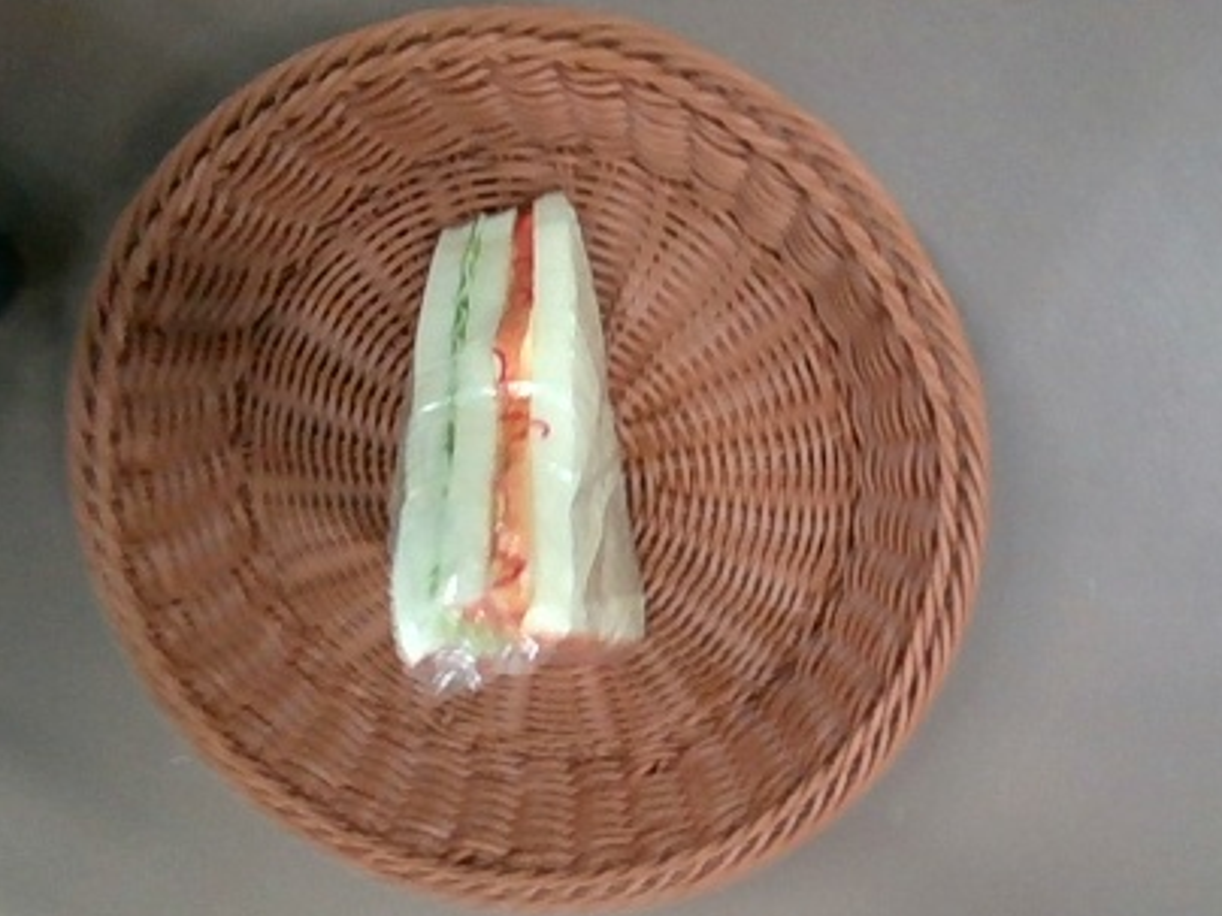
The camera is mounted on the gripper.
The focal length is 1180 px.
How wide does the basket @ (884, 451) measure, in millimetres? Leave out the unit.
288

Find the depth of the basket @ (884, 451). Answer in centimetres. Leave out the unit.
38.6

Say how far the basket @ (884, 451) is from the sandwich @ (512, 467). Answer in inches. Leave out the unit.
5.1

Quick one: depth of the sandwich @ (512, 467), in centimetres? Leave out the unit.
31.9

